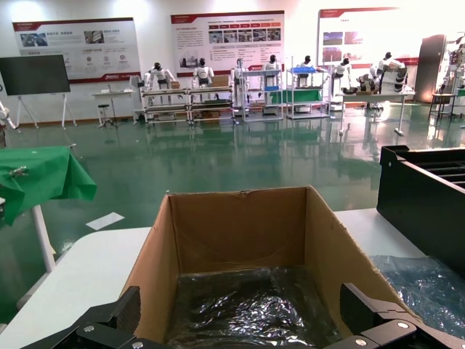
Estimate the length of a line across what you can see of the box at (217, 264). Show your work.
Actual span ≈ 24.0 cm
Edge pixels: (133, 268), (368, 259)
Span in the image = √((368 - 133)² + (268 - 259)²) = 235 px
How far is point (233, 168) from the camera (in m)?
3.675
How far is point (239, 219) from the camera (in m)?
0.487
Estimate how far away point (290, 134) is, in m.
5.299
